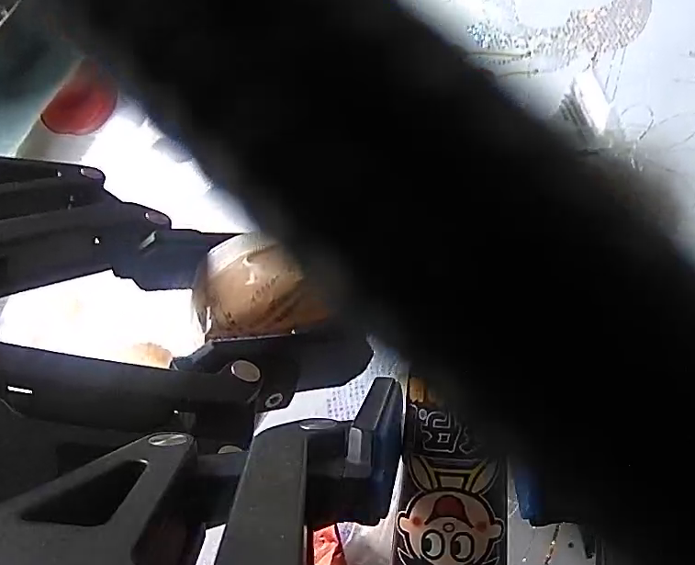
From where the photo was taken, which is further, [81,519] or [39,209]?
[39,209]

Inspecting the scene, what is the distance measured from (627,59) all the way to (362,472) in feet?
0.924

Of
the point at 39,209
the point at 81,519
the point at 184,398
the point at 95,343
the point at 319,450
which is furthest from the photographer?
the point at 95,343

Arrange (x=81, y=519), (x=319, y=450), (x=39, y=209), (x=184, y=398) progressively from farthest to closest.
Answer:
(x=39, y=209) → (x=184, y=398) → (x=319, y=450) → (x=81, y=519)

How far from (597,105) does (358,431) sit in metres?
0.209

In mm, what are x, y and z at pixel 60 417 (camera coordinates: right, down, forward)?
(-61, 29, 133)

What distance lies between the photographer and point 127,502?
76mm

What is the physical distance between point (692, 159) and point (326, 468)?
23.8 cm

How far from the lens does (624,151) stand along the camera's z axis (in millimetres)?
278

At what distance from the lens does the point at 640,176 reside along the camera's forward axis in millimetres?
270

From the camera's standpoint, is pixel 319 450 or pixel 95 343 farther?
pixel 95 343

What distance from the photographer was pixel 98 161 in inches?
16.02

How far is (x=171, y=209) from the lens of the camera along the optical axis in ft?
1.195

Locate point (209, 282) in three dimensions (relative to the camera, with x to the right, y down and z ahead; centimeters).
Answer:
(-4.0, 0.0, 19.5)

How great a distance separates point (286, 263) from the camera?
7.12 inches

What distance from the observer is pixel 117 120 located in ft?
1.382

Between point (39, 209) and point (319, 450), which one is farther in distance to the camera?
point (39, 209)

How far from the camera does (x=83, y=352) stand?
336mm

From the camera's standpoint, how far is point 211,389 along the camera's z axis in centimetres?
15.3

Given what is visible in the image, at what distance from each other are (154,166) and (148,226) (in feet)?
0.682

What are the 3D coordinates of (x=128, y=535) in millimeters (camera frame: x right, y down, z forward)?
(-25, 28, 69)

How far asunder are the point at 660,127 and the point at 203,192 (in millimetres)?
235

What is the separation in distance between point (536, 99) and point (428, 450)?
0.240 metres
